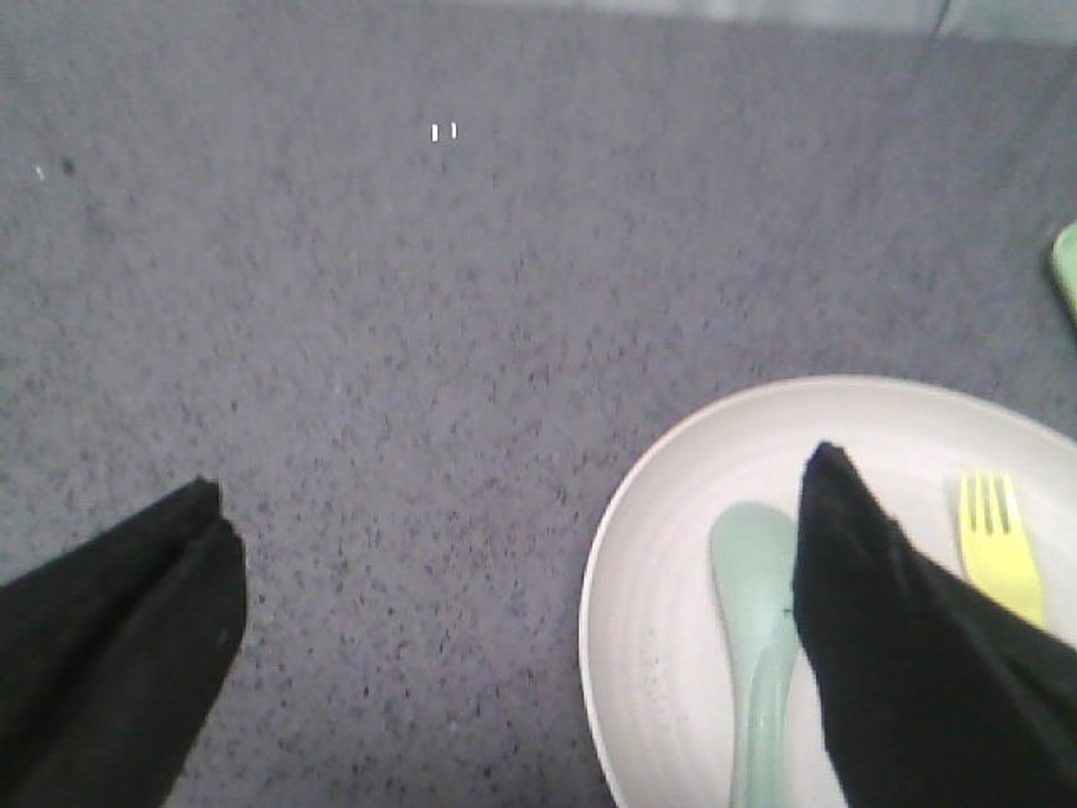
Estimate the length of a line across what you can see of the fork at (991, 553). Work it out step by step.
Physical size ≈ 2.6 cm
Opposite edges: (963, 562), (1029, 543)
Size in pixels = √((1029 − 963)² + (562 − 543)²) = 69 px
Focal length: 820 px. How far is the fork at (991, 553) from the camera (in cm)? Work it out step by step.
Depth = focal length × physical size / size in pixels = 820 × 2.6 / 69 = 30.9 cm
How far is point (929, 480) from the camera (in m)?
0.34
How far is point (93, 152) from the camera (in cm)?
47.1
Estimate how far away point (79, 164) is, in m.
0.46
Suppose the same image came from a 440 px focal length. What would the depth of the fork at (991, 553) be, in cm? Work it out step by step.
Depth = focal length × physical size / size in pixels = 440 × 2.6 / 69 = 16.6 cm
